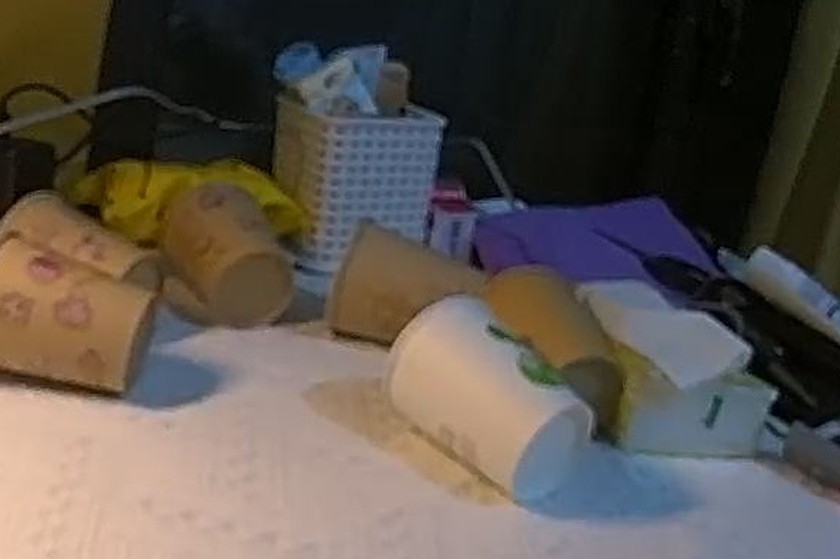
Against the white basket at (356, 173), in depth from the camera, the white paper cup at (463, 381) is closer.
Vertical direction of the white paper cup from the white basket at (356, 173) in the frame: down
